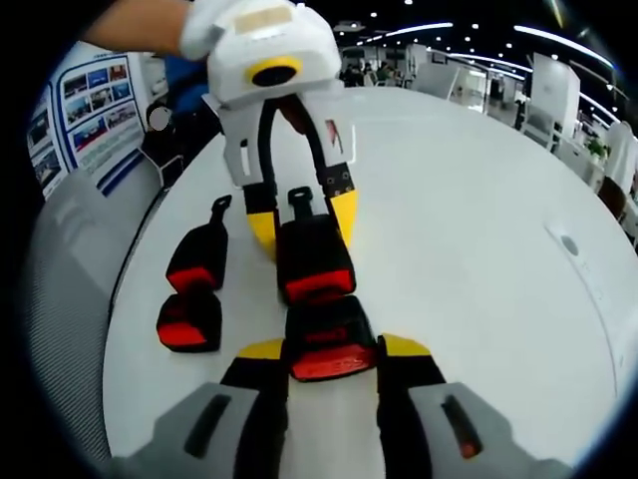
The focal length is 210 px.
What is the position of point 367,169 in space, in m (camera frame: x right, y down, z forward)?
(0.056, -0.105, 0.278)

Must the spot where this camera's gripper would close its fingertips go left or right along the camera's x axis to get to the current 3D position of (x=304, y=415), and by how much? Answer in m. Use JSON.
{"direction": "left", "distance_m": 0.018}

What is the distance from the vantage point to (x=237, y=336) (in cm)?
13.6

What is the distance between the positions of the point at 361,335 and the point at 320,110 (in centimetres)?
14.5

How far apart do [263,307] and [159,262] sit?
0.543 ft

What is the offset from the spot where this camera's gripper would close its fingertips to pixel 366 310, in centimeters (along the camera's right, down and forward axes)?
(2.4, -1.5, 1.7)

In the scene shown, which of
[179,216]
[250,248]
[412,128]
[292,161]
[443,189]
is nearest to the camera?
[250,248]

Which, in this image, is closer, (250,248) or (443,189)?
(250,248)

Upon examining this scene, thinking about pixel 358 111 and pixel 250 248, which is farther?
pixel 358 111

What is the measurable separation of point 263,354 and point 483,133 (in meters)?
0.698

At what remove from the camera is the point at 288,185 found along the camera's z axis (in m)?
0.269

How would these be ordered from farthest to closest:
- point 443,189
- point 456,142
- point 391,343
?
1. point 456,142
2. point 443,189
3. point 391,343

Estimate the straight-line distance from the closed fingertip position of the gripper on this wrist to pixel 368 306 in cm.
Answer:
3.6

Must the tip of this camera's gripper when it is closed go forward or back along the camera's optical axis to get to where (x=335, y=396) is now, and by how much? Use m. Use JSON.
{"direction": "back", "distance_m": 0.022}

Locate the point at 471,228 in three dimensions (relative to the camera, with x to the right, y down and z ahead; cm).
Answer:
(15.0, -1.7, 18.3)

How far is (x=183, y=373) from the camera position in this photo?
0.369ft

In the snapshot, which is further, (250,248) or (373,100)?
(373,100)

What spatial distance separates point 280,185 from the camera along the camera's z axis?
0.892ft

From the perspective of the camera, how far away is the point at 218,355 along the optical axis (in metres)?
0.125

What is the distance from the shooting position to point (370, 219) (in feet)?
0.676

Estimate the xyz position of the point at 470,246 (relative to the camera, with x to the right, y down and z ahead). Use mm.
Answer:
(136, 3, 167)

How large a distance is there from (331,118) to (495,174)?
314 mm

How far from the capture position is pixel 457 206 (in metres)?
0.208

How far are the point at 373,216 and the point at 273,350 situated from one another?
162mm

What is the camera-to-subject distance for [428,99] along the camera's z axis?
2.600ft

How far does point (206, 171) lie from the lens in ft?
1.202

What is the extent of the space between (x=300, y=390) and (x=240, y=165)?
0.157 metres
